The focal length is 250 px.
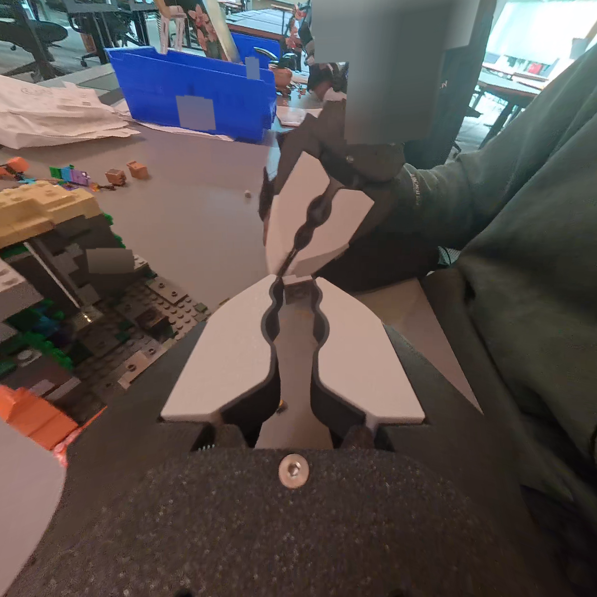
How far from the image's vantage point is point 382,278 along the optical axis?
0.910ft

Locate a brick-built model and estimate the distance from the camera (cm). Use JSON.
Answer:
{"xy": [64, 258], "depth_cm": 17.5}

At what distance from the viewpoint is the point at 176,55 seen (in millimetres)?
575

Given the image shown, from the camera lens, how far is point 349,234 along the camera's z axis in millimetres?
172

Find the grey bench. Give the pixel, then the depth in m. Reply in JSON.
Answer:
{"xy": [193, 213], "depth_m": 0.323}

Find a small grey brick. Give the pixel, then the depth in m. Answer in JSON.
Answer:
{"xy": [298, 290], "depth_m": 0.141}

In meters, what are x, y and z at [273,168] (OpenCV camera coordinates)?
(-0.045, -0.233, 0.449)

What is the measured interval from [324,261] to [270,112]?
0.479m

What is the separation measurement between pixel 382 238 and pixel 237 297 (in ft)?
0.854

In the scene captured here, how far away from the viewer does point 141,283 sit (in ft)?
0.765

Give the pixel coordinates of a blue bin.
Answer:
(193, 93)

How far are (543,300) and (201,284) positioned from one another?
0.946ft

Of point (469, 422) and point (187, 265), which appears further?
point (187, 265)

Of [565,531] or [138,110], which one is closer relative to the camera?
[565,531]

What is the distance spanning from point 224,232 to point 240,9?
269.88 inches

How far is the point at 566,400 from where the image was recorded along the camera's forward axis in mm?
153

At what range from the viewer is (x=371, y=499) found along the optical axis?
45 millimetres

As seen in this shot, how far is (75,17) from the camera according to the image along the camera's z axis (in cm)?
277.9

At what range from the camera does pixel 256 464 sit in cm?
5.0

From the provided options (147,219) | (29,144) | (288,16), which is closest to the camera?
(147,219)

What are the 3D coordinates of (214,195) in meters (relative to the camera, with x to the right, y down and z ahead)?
(-0.121, -0.148, 0.360)
